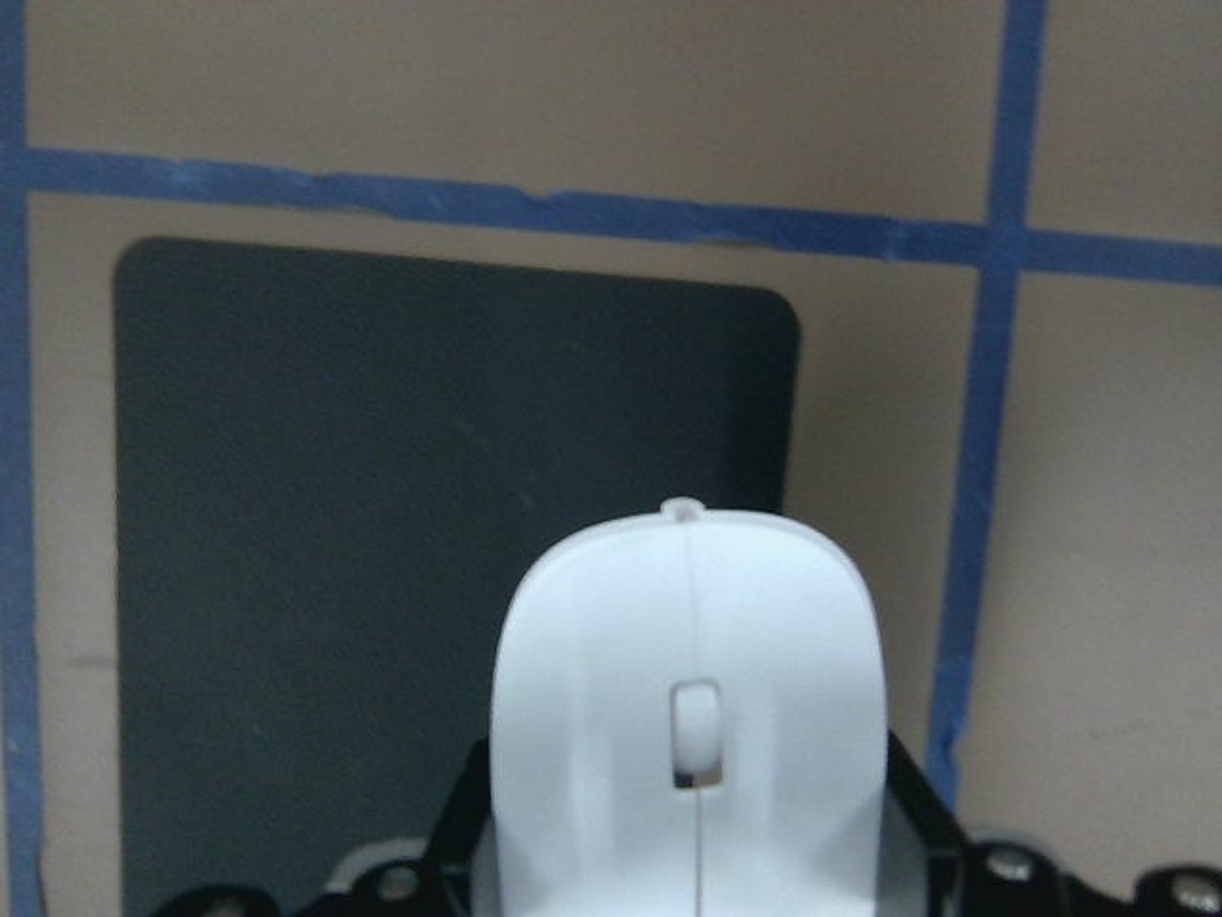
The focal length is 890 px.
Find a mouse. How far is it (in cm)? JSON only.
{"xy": [690, 734], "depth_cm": 12.3}
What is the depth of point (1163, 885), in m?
0.102
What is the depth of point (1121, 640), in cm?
22.3
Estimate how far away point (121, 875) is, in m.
0.229
